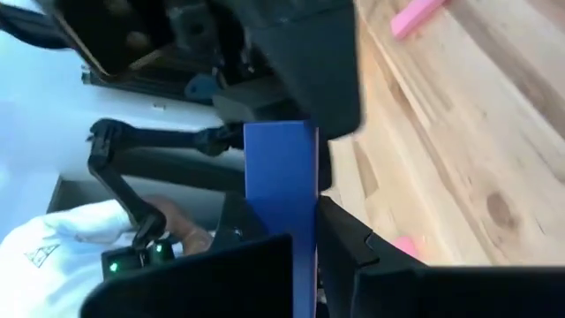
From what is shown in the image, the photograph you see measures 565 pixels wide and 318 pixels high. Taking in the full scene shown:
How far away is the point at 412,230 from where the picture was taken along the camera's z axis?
320 millimetres

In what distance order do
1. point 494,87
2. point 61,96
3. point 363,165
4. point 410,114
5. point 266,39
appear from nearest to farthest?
point 266,39, point 494,87, point 410,114, point 363,165, point 61,96

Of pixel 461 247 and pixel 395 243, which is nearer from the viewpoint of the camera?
pixel 461 247

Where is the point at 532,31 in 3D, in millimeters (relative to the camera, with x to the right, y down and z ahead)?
(198, -104, 230)

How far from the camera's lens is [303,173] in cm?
9.8

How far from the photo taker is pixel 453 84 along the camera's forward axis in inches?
11.46

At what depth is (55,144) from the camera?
2.84 m

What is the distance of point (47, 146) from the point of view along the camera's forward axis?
2.84 meters

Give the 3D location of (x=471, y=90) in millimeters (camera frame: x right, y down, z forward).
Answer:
(175, -67, 272)

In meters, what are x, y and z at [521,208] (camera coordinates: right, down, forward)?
(0.185, 0.038, 0.226)

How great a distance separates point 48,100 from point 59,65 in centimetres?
34.9

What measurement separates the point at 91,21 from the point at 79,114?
315.2cm

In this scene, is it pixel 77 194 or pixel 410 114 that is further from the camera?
pixel 77 194

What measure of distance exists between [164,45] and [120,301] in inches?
5.53

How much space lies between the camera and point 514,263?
22.7 centimetres

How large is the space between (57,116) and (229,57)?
325.6 cm

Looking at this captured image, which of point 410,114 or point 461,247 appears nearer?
point 461,247

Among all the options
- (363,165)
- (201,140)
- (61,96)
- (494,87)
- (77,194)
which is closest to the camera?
(494,87)

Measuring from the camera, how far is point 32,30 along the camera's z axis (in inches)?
18.56

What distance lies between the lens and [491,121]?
0.831 ft

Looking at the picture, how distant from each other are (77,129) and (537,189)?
134.33 inches

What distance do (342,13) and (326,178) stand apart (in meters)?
0.07

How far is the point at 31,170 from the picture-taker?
9.927 feet
